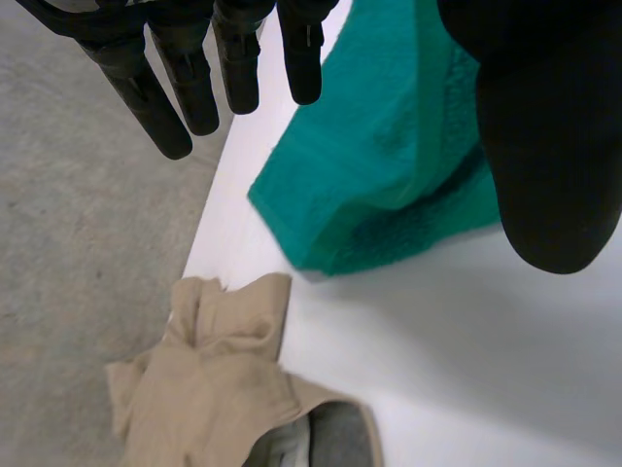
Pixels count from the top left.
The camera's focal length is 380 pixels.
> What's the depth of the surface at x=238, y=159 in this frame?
About 511 mm
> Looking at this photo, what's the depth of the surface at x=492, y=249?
About 171 mm
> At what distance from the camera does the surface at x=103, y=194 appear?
About 491 mm
